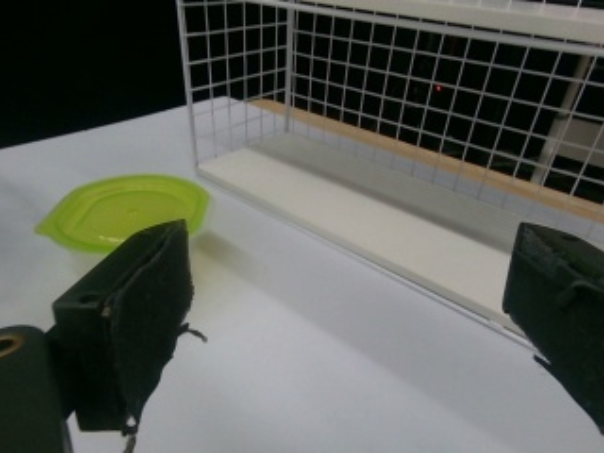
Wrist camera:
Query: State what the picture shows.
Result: A robot gripper's dark fingers are over a white table that holds a container with a green lid and a white wire-mesh rack.
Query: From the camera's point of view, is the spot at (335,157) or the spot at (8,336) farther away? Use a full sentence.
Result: Measured from the camera, the farther of the spot at (8,336) and the spot at (335,157) is the spot at (335,157).
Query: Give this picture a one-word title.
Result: Tabletop
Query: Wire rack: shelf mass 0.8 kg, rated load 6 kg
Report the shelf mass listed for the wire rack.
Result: 0.8 kg
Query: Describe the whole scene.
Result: Two dark, worn gripper fingers reach in from the left and right edges over a white tabletop. A container with a bright green lid sits on the left, and a white shelf with wire-mesh sides stands toward the back and right. The background is mostly dark, with a small red light visible through the mesh.
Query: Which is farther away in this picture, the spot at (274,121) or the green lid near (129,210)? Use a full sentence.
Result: In terms of distance to the camera, between the spot at (274,121) and the green lid near (129,210) the larger belongs to the spot at (274,121).
